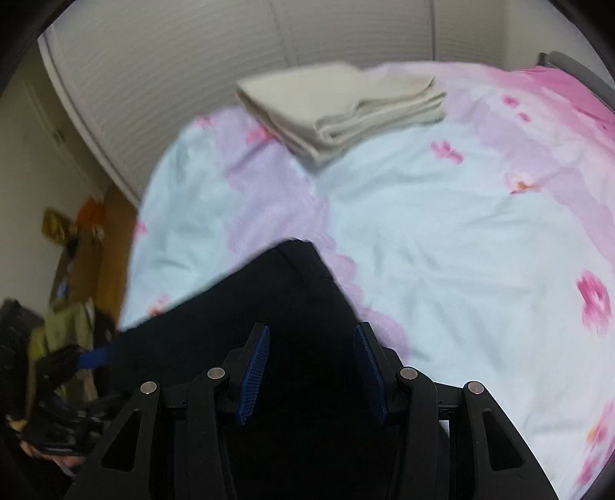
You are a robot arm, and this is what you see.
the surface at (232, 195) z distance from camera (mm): 264
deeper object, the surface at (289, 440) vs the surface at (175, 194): surface at (175, 194)
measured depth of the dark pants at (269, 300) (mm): 160
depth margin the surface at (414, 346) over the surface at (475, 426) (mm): 108
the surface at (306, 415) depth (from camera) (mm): 127
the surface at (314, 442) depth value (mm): 119
